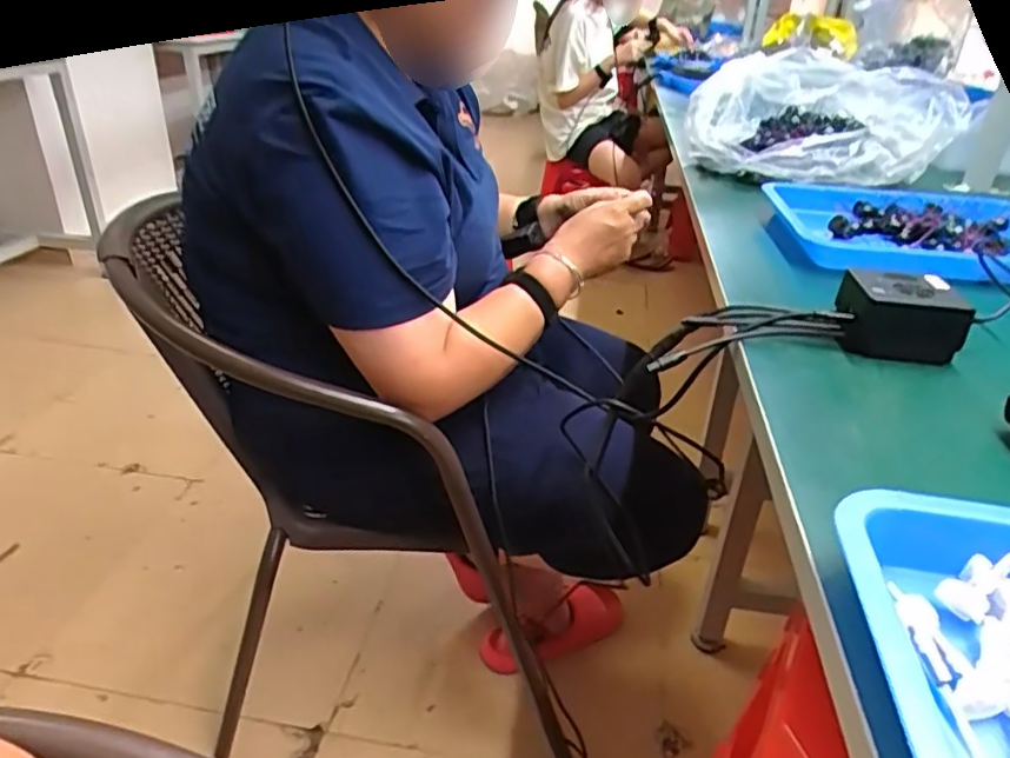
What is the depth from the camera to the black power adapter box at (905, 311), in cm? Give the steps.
Opposite edges: (834, 305), (974, 319)
Real span across the view ≈ 11.3 cm
Apparent span = √((974 - 834)² + (319 - 305)²) = 141 px
Focal length ≈ 690 px
Depth = focal length × real span / apparent span = 690 × 11.3 / 141 = 55.3 cm
